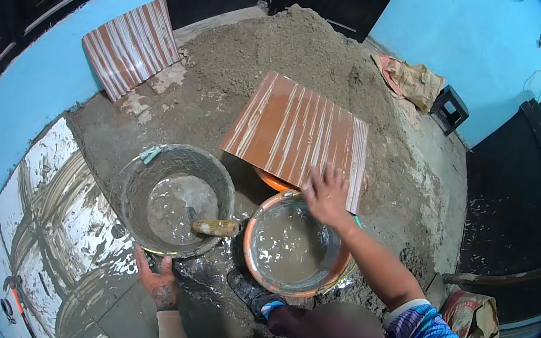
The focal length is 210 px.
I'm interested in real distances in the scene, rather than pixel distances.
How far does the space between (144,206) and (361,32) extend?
1892 millimetres

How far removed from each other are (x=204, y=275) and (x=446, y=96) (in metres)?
1.996

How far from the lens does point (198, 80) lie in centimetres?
85.1

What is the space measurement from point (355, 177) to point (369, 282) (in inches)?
12.12

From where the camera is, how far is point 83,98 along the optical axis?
24.85 inches

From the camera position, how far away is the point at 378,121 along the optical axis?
3.209ft

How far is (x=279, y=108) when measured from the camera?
23.17 inches

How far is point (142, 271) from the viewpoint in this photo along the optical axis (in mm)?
340

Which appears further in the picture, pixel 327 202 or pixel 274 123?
pixel 274 123

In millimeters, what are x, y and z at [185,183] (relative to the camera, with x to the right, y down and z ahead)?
(-250, 44, 583)

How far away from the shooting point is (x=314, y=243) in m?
0.576

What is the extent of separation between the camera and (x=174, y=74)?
2.736 ft

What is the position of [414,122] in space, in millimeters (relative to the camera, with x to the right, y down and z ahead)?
(980, -312, 1149)

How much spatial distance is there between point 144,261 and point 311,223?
0.459 metres

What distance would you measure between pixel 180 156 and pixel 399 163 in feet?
3.327

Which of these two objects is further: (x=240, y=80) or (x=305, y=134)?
(x=240, y=80)

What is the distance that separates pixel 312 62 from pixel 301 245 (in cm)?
72.9

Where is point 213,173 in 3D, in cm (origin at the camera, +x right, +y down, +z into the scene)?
(-14.7, 1.2, 52.8)

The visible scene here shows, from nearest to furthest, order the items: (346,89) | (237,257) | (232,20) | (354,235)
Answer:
(354,235) → (237,257) → (346,89) → (232,20)

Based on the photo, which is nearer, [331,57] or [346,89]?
[331,57]

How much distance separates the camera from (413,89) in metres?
1.171

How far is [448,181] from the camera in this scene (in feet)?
3.531

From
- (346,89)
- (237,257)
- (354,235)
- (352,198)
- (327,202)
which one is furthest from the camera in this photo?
(346,89)
